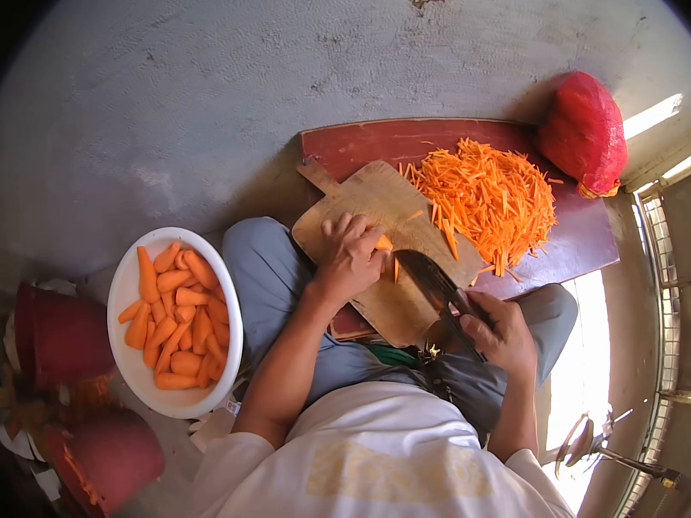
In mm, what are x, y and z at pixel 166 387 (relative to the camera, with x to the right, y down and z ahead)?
(-382, 261, 411)

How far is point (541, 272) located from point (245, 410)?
63.7 centimetres

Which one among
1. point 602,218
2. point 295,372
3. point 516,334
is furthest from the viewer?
point 602,218

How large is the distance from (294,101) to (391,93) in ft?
0.655

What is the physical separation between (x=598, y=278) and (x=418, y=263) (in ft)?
4.126

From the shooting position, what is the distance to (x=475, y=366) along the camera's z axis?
0.420m

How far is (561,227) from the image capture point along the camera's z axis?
19.27 inches

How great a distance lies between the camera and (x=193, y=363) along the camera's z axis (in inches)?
18.79

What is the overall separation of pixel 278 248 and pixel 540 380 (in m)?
0.539

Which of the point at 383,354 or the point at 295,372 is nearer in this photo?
the point at 295,372

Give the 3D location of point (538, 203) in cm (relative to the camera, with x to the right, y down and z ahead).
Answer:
(39.6, -12.2, 43.2)

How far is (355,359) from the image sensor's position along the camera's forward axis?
433mm

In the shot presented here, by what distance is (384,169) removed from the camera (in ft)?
1.597

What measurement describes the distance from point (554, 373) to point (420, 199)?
1030mm

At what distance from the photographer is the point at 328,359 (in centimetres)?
40.4

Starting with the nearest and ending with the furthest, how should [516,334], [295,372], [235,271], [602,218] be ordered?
[516,334]
[295,372]
[235,271]
[602,218]

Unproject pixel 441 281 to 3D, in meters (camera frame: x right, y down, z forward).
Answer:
(0.134, 0.030, 0.353)

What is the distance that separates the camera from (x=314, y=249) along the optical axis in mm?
457

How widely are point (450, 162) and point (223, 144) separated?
1.636ft

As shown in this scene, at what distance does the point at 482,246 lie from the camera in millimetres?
456

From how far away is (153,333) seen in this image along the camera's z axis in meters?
0.463

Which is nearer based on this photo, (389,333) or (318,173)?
(389,333)

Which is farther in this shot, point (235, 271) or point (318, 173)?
point (318, 173)
